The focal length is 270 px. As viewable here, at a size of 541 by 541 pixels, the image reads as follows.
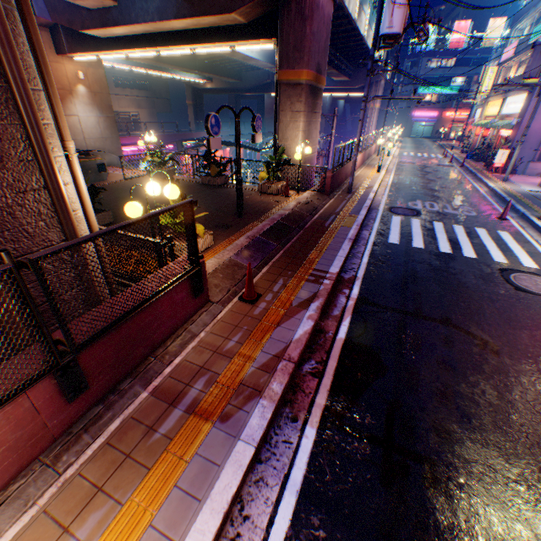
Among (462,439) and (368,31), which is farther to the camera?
(368,31)

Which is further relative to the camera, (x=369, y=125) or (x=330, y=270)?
(x=369, y=125)

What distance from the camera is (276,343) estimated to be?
4633 millimetres

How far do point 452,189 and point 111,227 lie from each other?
19.1m

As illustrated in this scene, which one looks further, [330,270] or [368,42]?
[368,42]

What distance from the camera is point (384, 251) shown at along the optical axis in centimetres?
848

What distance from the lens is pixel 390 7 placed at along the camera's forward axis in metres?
9.65

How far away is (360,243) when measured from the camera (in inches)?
351

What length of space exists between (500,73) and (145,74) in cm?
5456

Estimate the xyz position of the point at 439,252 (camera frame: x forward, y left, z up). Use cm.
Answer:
(853, -532, 57)

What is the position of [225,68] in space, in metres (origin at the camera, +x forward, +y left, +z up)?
(37.94, 6.34, 28.39)

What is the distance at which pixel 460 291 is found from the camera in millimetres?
6605

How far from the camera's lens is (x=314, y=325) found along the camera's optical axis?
5.24 m

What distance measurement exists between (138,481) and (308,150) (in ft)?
40.3

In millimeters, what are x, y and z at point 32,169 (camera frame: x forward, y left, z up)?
(3580, 3149, 1337)

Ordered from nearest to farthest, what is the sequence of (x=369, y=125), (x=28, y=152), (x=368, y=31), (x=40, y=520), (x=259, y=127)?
(x=40, y=520) → (x=28, y=152) → (x=259, y=127) → (x=368, y=31) → (x=369, y=125)

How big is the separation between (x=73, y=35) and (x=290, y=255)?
2049 cm

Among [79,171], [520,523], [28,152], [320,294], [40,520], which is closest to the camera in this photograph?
[40,520]

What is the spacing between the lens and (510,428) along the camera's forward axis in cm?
367

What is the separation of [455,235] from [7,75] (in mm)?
11842

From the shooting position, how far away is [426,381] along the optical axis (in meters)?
4.29

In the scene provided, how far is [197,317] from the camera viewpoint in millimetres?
5098

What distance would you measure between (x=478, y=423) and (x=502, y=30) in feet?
255
